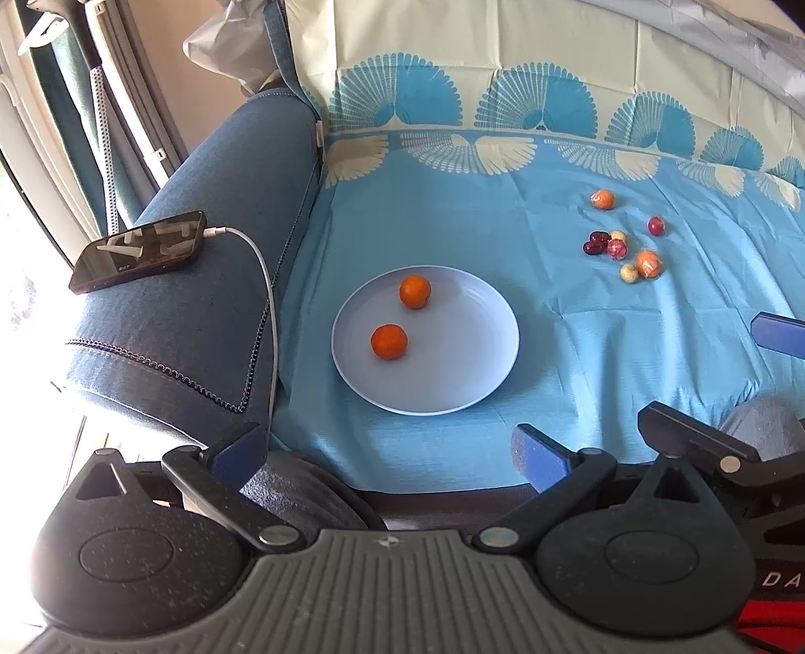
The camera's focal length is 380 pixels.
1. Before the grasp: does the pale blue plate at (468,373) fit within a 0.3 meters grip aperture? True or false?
true
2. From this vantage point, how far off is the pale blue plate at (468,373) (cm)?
38.1
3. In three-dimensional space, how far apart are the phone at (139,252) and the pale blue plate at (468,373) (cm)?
36.2
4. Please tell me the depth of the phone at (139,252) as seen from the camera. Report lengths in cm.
30.7
